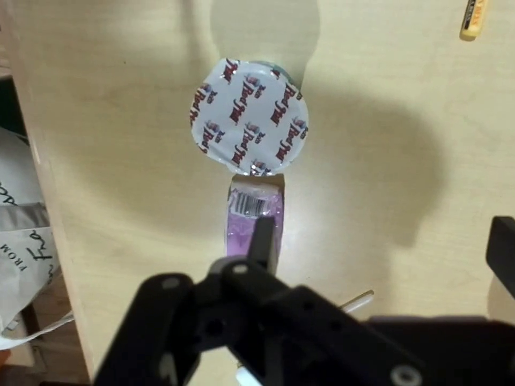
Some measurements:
How wide must the gripper open to fit around the Red Mill cup at (247, 110)?
1. 0.09 m
2. 0.05 m
3. 0.02 m
4. 0.01 m
-> 1.
Distance of the bag at (11, 255) from the lens?
1. 0.33 m
2. 0.50 m
-> 2.
If you stretched a string from the Red Mill cup at (247, 110) straight to the bag at (11, 255), how long would it be?
1. 0.40 m
2. 0.83 m
3. 0.28 m
4. 0.58 m
-> 1.
